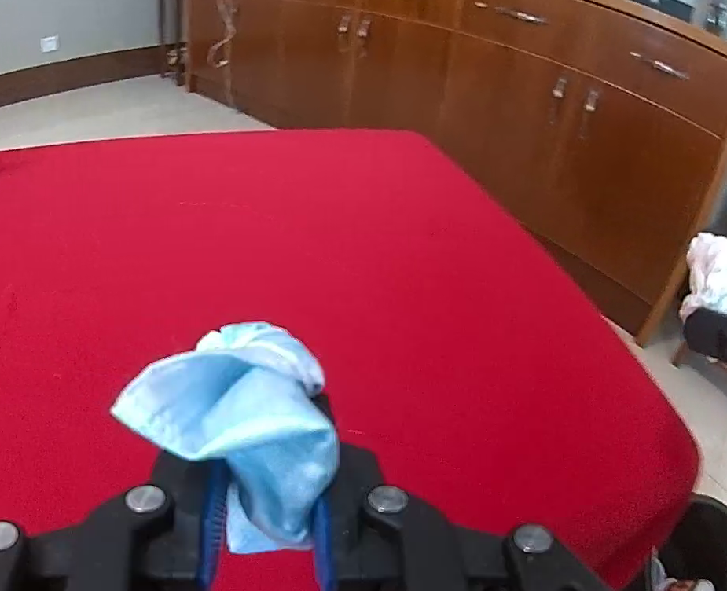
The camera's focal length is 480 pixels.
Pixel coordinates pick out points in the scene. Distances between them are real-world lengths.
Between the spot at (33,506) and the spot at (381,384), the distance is 187 mm.
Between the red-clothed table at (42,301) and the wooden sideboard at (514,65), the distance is 1187 mm.
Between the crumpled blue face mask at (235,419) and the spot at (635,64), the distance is 1165 mm.
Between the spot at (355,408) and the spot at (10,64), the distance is 2689 mm.
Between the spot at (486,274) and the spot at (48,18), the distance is 2653 mm.
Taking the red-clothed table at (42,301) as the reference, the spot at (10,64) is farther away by 1527 mm.
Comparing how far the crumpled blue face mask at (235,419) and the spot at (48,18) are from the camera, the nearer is the crumpled blue face mask at (235,419).
